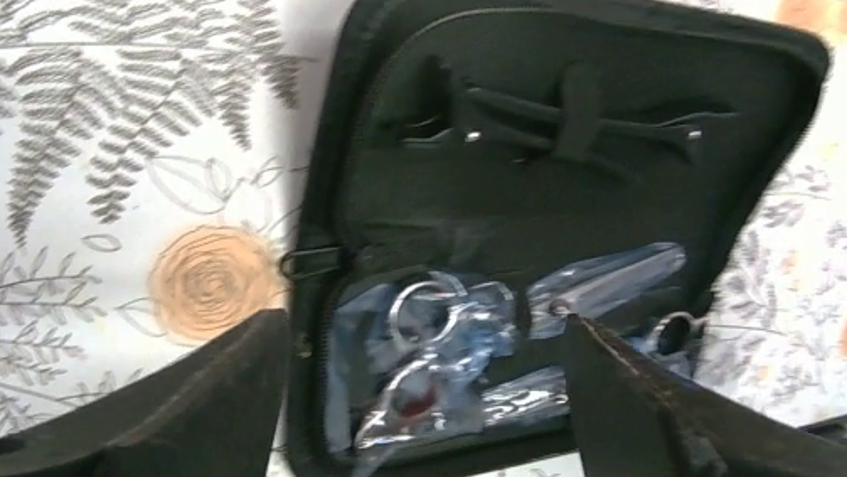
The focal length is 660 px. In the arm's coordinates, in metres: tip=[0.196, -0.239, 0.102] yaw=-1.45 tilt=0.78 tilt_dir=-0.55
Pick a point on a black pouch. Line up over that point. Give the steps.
Black pouch: pixel (524, 125)
Spot straight below the gripper: (301, 247)
Gap right in the image ≈ 0.066 m
Gap up in the image ≈ 0.037 m
Image right, in the arm's axes = (cos(yaw), sin(yaw)) = (cos(-1.45), sin(-1.45)) = (0.121, -0.993)
Image up, in the arm's axes = (-sin(yaw), cos(yaw)) = (0.993, 0.121)
Move = gap right * image right + gap up * image up = 0.066 * (0.121, -0.993) + 0.037 * (0.993, 0.121) = (0.045, -0.061) m
New position = tip + move = (0.196, -0.239) + (0.045, -0.061) = (0.241, -0.300) m
Distance to move = sqrt(0.045^2 + (-0.061)^2) = 0.076 m
Already lined up (within 0.02 m)? 0.076 >= 0.02, so no
